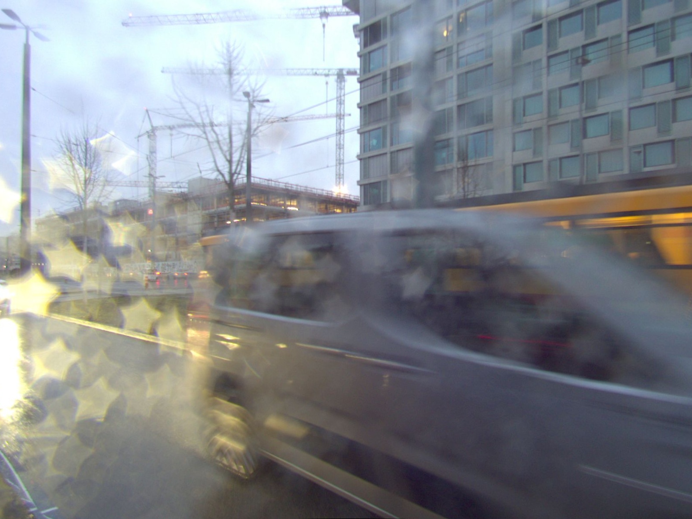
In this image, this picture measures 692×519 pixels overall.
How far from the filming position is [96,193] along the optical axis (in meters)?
16.3

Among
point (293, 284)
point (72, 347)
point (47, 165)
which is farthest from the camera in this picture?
point (47, 165)

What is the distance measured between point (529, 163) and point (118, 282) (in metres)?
49.8

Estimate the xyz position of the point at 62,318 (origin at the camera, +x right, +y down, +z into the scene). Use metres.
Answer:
(-8.20, 1.66, 12.68)

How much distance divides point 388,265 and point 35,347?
30.6 ft

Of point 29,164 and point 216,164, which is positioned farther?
point 29,164

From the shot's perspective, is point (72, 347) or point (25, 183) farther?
point (25, 183)

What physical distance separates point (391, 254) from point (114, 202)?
17.7 meters

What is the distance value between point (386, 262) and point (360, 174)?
5132cm

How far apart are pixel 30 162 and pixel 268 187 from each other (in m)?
59.8

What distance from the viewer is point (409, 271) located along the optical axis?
192cm

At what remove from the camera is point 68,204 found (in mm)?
16560

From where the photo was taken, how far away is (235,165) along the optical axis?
970 cm

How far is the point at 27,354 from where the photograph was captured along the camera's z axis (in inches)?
303

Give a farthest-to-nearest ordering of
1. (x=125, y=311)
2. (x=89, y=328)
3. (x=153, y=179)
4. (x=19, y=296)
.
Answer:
(x=153, y=179), (x=19, y=296), (x=125, y=311), (x=89, y=328)

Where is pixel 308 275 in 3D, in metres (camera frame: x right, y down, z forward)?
(-0.23, 0.09, 2.64)

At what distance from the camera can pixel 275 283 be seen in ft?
8.95

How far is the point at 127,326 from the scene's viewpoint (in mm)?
10303

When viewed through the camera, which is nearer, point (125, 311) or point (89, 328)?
point (89, 328)

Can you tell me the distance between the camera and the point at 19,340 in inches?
369

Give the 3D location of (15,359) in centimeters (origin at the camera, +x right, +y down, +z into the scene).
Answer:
(-548, 161, 730)

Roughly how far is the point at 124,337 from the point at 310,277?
8.30 m

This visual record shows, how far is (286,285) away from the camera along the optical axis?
2629 millimetres
